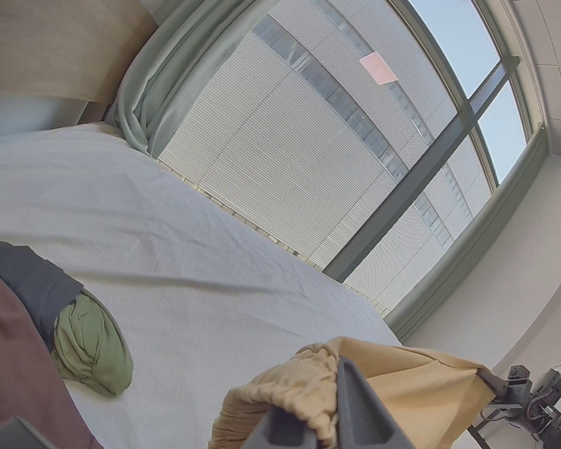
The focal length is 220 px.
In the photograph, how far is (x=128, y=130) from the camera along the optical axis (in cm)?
84.9

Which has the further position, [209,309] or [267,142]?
[267,142]

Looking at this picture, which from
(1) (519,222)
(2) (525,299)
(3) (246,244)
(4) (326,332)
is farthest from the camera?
(1) (519,222)

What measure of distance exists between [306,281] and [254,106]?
0.908 meters

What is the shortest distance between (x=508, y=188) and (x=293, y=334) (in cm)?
225.9

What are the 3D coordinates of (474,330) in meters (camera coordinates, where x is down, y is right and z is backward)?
(0.899, 1.624, -1.334)

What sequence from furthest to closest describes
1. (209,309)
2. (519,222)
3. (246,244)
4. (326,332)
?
(519,222), (246,244), (326,332), (209,309)

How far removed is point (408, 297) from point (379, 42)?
190.2cm

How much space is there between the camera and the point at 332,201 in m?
1.386

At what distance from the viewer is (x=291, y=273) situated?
3.324ft

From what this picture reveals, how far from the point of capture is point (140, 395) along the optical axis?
22.9 cm

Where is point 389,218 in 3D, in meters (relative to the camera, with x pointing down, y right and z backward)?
(-0.048, 0.718, -1.382)

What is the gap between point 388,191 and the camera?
144.2 cm

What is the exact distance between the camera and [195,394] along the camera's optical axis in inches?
11.01

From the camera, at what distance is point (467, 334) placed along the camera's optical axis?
1.370 meters

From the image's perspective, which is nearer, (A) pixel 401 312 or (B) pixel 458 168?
(B) pixel 458 168

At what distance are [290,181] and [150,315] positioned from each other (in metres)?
1.048

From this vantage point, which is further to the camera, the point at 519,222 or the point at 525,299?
the point at 519,222

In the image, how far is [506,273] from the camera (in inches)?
52.65

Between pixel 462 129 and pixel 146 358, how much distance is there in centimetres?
199.8

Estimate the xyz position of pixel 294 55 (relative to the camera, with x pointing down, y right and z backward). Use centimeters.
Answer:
(-87.7, 4.2, -102.0)

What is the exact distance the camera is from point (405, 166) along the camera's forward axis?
1.401 meters

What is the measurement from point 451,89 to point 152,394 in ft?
6.945
